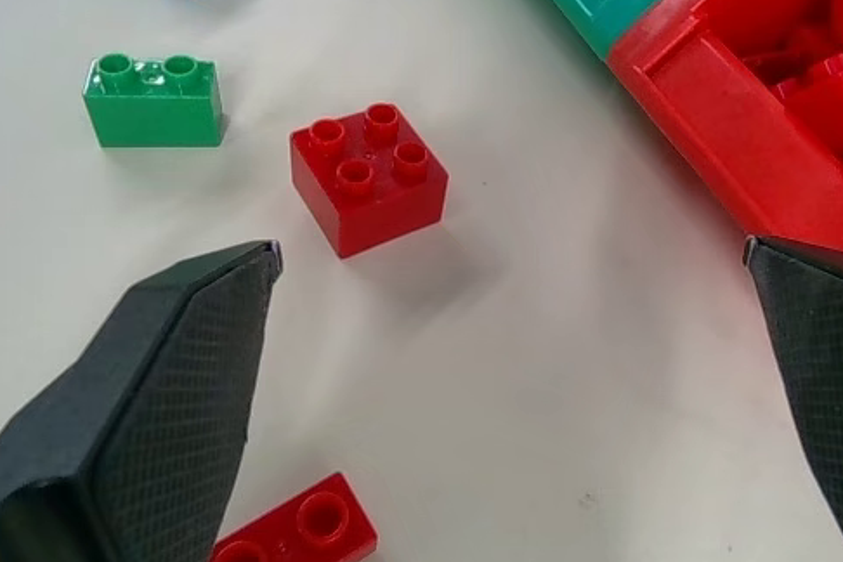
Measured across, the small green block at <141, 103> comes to 2 cm.
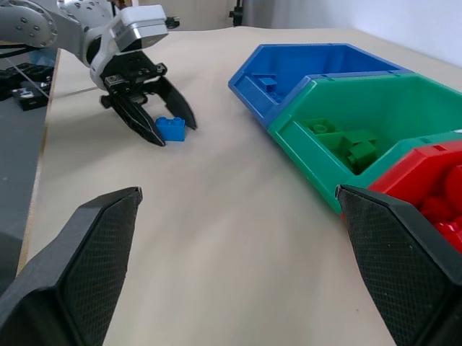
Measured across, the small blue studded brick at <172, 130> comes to 3 cm.
